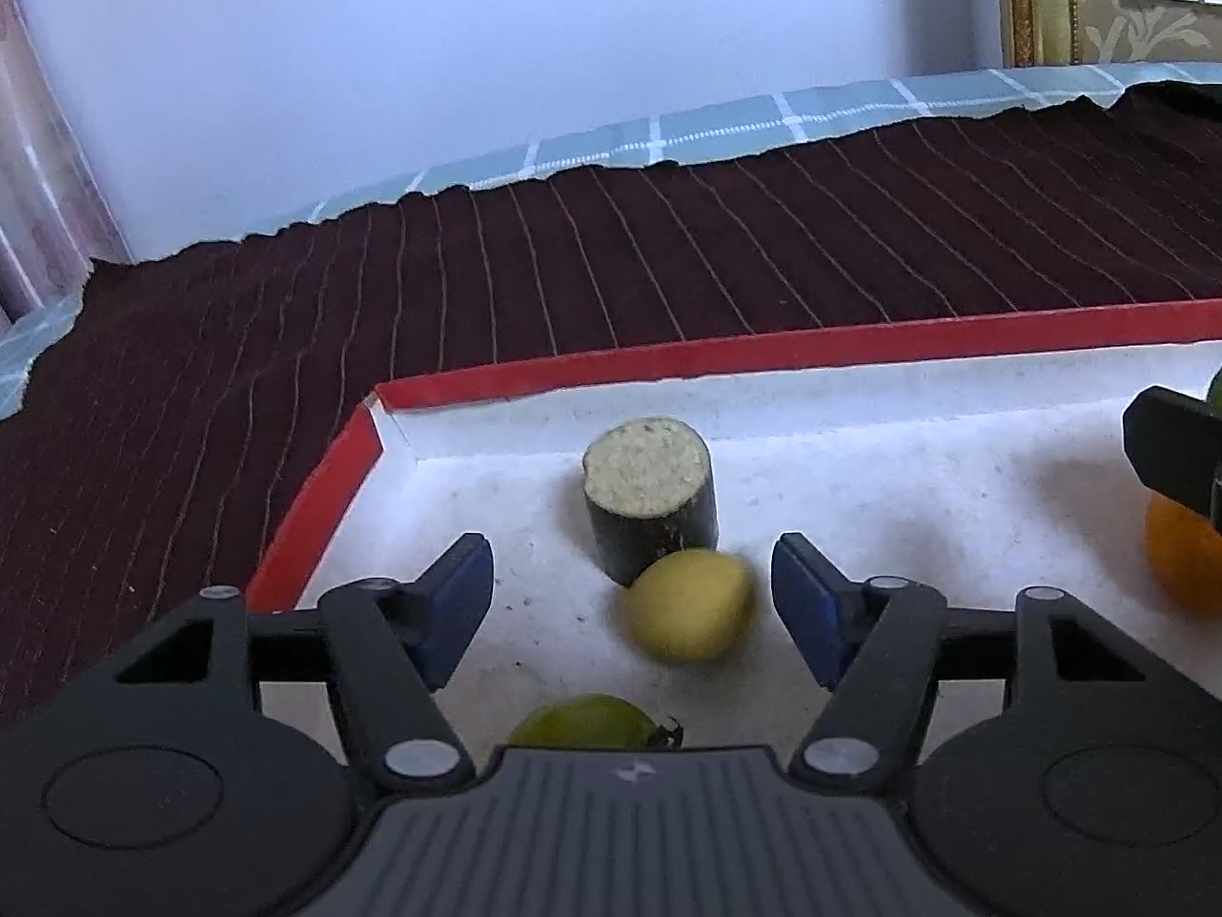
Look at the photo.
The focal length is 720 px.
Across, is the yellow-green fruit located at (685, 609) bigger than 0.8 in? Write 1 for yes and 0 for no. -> 1
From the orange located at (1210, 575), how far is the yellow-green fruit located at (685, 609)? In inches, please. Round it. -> approx. 5 in
